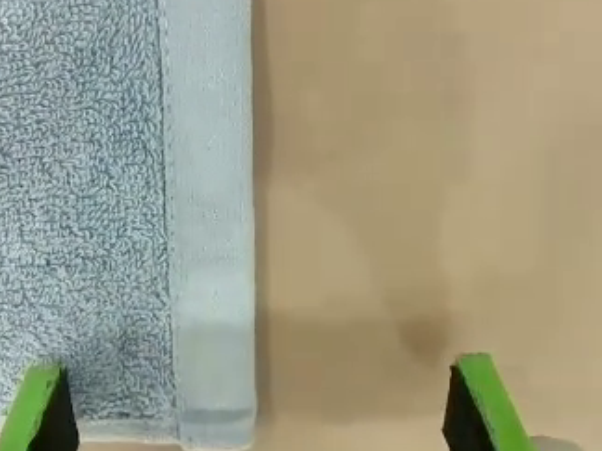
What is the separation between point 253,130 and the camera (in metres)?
0.14

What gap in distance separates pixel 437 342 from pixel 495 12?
0.08 metres

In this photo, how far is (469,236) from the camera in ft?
0.49

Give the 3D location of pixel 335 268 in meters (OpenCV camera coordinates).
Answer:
(0.008, 0.009, 0.148)

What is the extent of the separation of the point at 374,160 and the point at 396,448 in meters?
0.08

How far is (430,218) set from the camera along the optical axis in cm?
14.7

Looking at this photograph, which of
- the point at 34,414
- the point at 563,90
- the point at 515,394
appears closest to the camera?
the point at 34,414

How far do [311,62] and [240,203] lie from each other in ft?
0.11

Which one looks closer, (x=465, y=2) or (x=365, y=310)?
(x=465, y=2)

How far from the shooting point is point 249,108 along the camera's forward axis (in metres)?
0.13

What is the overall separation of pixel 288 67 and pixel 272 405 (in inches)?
3.12

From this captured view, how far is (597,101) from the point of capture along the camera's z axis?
14.2cm

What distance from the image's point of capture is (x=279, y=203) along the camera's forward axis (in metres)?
0.14

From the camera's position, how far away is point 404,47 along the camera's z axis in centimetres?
13.3

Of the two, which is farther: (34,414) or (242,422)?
(242,422)

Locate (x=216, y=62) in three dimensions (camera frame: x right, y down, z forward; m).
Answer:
(-0.017, -0.032, 0.130)

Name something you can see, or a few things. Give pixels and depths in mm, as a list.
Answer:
- bench (504, 12): 133 mm

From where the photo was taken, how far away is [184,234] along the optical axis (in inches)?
5.56
